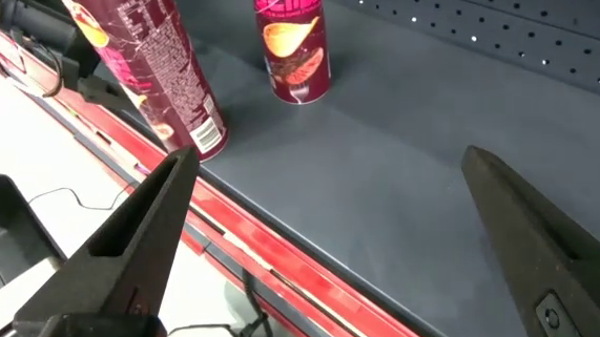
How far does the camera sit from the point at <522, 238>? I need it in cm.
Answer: 8.7 centimeters
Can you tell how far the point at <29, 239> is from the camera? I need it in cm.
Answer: 47.1 centimeters
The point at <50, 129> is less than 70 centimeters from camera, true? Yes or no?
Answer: no
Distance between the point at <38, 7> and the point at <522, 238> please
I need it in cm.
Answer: 42.4 centimeters
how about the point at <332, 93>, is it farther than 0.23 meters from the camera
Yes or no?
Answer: yes
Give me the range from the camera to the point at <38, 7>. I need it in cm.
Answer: 32.5 centimeters
